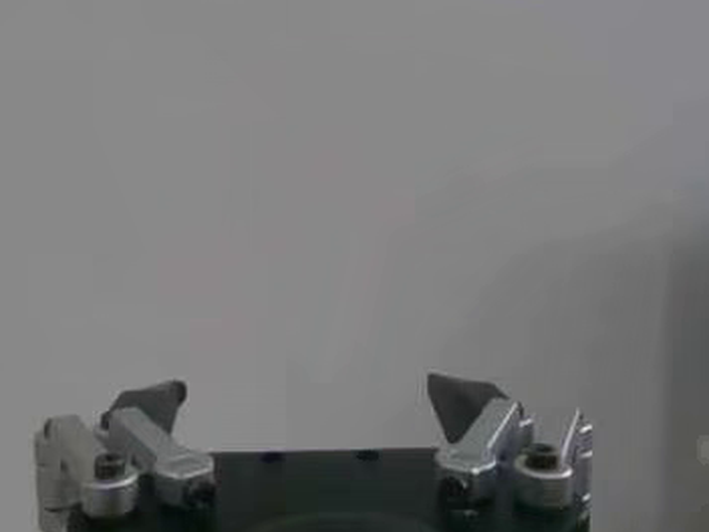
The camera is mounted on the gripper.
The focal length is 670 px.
### Depth reading at pixel (289,315)? [centimeters]
52.7 cm

### What's the camera's distance to pixel (510,170)? [centimeters]
58.5 cm

### Would you say pixel (550,397) sits under 130 cm away from the camera? (yes/no)
yes

### Find the distance between pixel (577,408) and the camera. [centimeters]
57.7 cm

### please estimate depth for pixel (242,31)
[centimeters]
53.9 cm

